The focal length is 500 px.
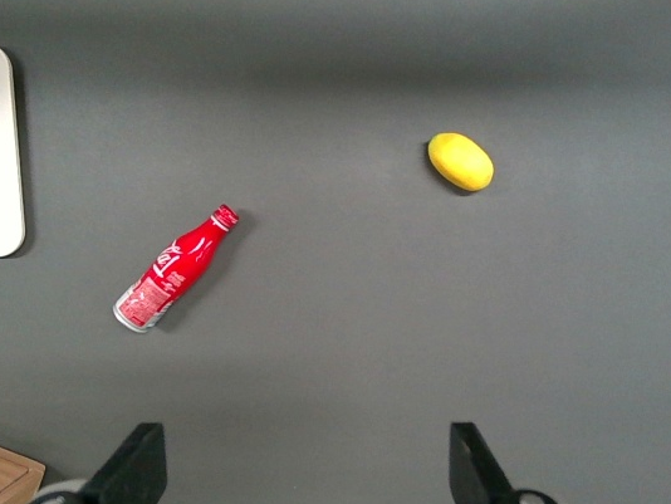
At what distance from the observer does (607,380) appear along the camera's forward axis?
2.021ft

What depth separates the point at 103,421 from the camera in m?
0.609

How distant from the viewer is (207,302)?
1.953ft

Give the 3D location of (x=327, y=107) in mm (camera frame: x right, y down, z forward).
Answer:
(-9, -168, 581)

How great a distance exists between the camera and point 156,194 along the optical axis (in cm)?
58.5

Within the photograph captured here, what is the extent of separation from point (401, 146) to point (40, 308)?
467 mm

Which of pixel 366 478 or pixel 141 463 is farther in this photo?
pixel 366 478

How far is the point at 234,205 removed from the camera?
1.926 ft

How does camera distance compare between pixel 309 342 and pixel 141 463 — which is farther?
pixel 309 342

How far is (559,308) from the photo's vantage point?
60.4cm

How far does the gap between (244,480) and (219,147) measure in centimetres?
41.1

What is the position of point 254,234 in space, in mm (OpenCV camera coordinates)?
(-96, -21, 589)

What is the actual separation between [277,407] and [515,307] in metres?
0.316

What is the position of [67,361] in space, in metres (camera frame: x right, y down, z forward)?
(-0.322, 0.132, 0.599)

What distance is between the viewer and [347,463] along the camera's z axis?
0.621m

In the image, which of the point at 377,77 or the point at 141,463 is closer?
the point at 141,463

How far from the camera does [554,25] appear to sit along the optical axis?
579mm

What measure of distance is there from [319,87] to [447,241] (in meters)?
0.235

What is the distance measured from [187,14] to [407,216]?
1.111 feet

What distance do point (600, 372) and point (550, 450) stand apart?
0.116 metres

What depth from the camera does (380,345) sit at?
0.605m
